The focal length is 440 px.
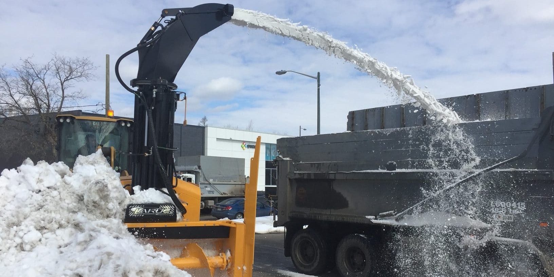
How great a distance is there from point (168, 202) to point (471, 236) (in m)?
3.97

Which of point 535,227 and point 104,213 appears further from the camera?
point 535,227

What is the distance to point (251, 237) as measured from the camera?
14.4 feet

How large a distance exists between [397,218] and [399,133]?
1313mm

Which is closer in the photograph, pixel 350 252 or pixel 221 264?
pixel 221 264

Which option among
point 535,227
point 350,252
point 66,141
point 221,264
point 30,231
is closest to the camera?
point 30,231

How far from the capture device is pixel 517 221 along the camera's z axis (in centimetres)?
541

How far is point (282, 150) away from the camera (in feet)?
29.8

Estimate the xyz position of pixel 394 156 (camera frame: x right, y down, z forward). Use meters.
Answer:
(1.85, 0.28, 6.86)

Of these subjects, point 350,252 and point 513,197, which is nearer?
point 513,197

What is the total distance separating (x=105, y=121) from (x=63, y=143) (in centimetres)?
65

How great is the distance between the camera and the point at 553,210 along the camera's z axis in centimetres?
515

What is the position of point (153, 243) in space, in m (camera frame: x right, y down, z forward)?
(-1.18, 1.01, 4.18)

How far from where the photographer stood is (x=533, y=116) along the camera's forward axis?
5.73 meters

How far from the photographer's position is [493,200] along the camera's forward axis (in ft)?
18.5

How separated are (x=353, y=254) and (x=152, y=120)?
4.53 metres

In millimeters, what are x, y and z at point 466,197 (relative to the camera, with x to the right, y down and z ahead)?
(2537, 789, 5852)

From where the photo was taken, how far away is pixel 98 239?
11.3 ft

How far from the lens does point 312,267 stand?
8.27m

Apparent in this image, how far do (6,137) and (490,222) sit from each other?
25071mm

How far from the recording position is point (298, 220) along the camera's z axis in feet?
28.6

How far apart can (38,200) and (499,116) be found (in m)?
5.90

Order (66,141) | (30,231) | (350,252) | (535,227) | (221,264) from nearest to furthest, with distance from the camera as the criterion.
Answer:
(30,231) < (221,264) < (535,227) < (66,141) < (350,252)
